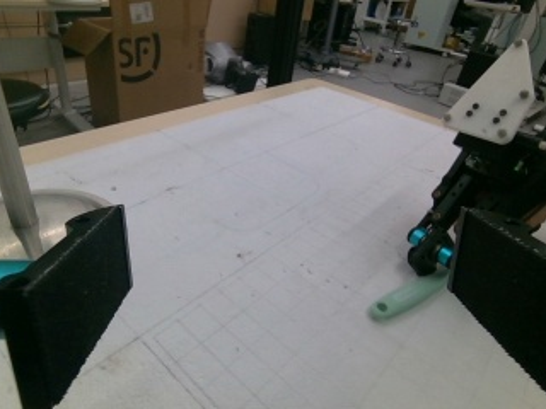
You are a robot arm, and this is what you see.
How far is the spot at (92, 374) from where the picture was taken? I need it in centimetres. Around 20.4 centimetres.
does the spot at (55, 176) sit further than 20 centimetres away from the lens Yes
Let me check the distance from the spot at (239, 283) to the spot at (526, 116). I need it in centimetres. About 23.2 centimetres.
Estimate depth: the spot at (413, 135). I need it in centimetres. The spot at (413, 135) sits about 61.2 centimetres away.
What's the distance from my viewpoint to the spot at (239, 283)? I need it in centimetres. The spot at (239, 283) sits about 28.3 centimetres away.
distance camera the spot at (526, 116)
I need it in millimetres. The camera is 259 millimetres from the spot at (526, 116).
